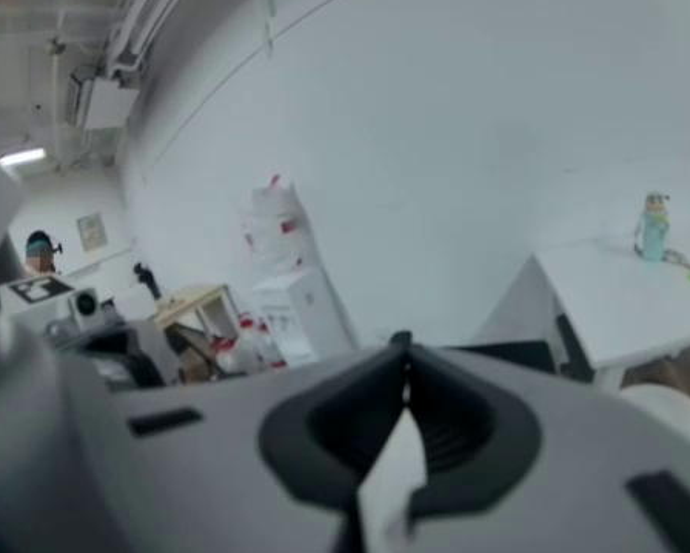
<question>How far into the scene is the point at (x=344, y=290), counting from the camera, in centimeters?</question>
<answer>Approximately 137 centimeters.</answer>
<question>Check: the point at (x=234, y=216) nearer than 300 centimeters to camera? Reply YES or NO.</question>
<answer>YES</answer>
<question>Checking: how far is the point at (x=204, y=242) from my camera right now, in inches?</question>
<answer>Roughly 83 inches.</answer>
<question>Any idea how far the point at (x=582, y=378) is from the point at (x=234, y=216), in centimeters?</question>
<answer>Looks like 201 centimeters.</answer>
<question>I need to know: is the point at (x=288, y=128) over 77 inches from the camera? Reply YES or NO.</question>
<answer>NO</answer>
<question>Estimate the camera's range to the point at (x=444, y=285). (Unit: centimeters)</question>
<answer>Roughly 102 centimeters from the viewpoint.</answer>
